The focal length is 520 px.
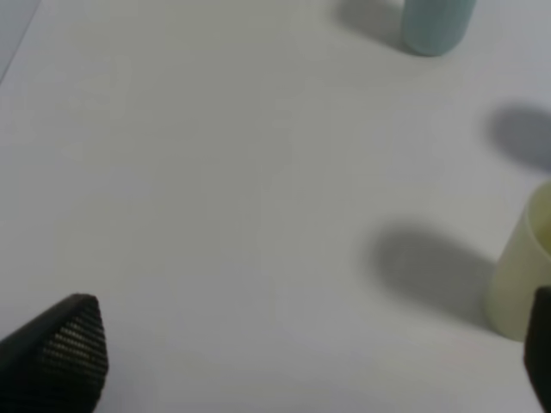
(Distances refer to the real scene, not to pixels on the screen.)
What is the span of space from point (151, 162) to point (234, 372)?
18.5 centimetres

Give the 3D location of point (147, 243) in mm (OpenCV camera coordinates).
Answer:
(-88, 28, 366)

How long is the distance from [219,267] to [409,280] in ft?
0.41

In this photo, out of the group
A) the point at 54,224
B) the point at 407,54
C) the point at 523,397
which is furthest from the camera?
the point at 407,54

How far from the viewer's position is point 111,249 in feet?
1.19

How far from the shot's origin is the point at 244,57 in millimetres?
499

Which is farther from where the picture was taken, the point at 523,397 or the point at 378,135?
the point at 378,135

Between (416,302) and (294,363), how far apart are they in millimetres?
88

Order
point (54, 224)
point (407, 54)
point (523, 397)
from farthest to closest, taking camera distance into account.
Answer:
point (407, 54), point (54, 224), point (523, 397)

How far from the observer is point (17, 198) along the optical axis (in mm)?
393

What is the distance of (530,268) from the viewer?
0.27 m

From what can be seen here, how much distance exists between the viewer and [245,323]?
12.88 inches

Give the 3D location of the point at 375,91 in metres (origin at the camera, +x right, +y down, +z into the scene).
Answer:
(0.090, -0.099, 0.466)

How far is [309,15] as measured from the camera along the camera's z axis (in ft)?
1.77

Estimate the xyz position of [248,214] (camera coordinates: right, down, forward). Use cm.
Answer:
(-1.9, 0.8, 38.1)

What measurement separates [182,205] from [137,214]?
0.03m

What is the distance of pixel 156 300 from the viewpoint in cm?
33.8

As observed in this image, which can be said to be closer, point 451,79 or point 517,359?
point 517,359

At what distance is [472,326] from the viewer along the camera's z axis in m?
0.32

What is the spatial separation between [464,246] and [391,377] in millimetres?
110

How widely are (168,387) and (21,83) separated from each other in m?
0.33

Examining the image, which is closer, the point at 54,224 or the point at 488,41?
the point at 54,224

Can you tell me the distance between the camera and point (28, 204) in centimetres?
38.9
